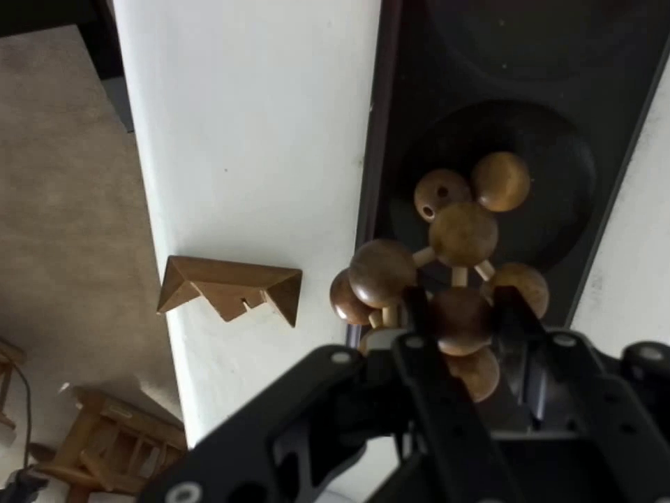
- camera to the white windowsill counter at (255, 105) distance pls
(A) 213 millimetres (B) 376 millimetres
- A
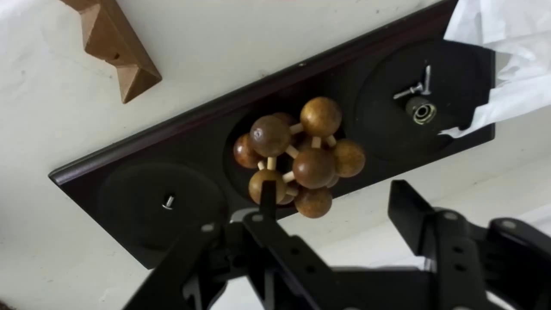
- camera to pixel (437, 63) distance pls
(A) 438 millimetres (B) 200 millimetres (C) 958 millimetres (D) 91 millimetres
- B
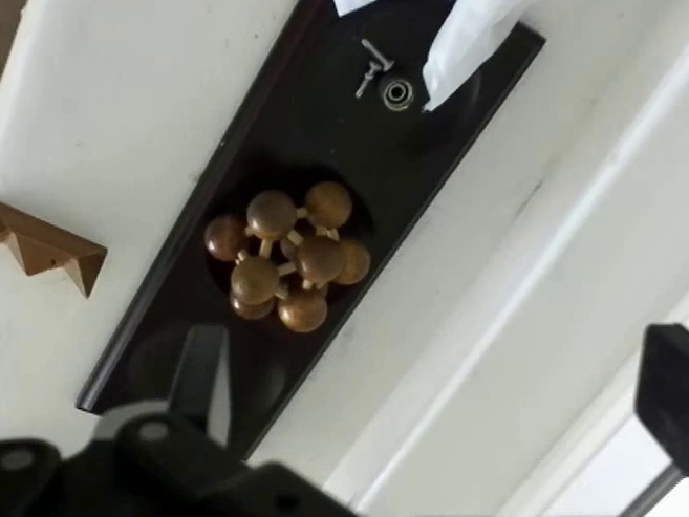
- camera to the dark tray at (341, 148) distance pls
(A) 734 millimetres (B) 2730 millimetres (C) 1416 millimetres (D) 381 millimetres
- D
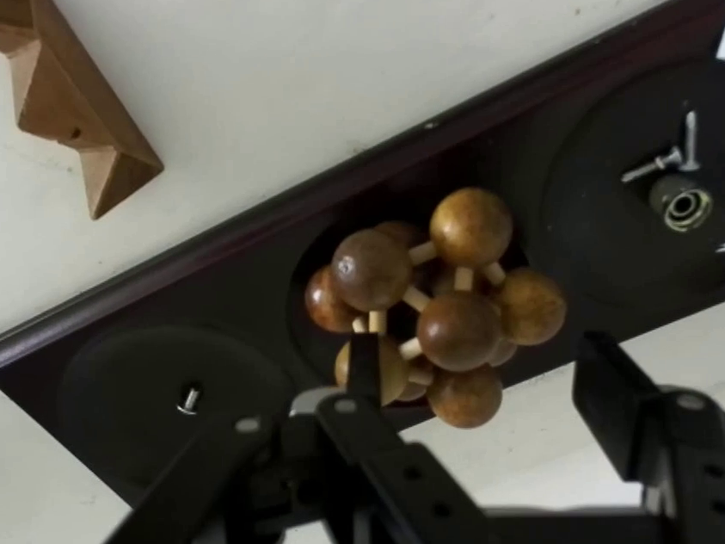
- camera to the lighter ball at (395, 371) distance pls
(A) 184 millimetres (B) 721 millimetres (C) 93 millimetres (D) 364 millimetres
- A
